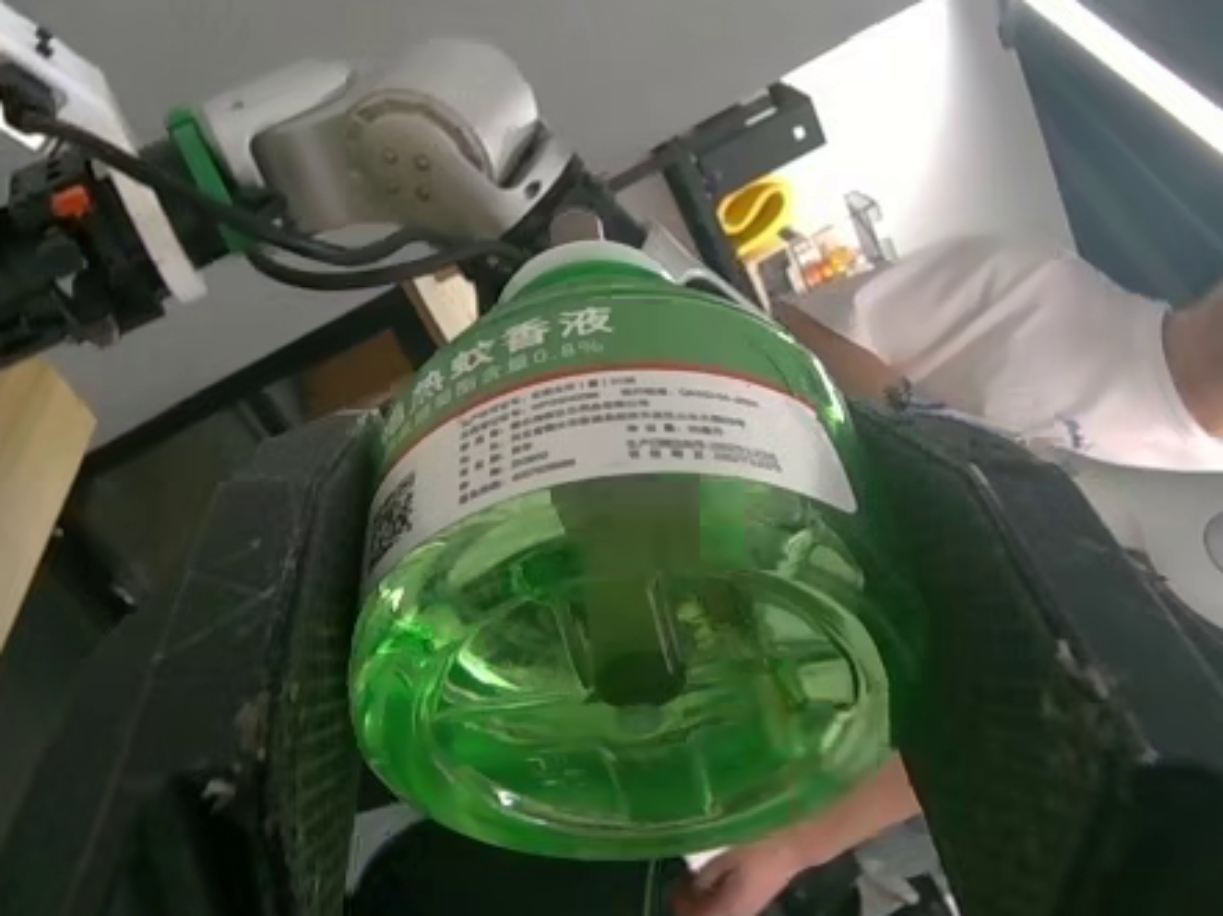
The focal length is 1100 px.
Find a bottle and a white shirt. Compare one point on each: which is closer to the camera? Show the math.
Bottle: pixel (637, 646), depth ~ 7.7 cm
White shirt: pixel (1005, 333), depth ~ 92.9 cm
Comparison: 7.7 < 92.9
Closer: bottle
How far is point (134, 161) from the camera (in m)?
0.333
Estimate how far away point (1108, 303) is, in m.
0.932
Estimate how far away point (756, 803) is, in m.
0.087
